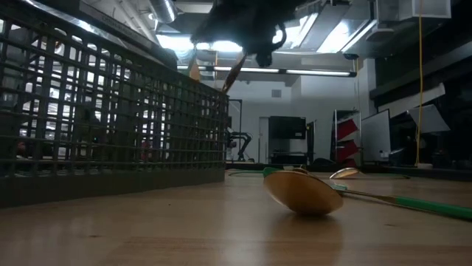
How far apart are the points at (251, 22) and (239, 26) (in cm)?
1.7
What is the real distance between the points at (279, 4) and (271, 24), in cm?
2.7
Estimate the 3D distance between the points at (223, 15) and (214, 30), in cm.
4.7
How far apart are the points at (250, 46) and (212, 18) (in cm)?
8.3
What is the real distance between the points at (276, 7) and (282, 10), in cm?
0.9
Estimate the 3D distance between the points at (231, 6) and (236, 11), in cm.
1.0
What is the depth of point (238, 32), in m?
0.291
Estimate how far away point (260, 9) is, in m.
0.292
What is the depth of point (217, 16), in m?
0.331
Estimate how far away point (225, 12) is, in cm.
32.8
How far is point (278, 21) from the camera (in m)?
0.327
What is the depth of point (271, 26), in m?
0.315
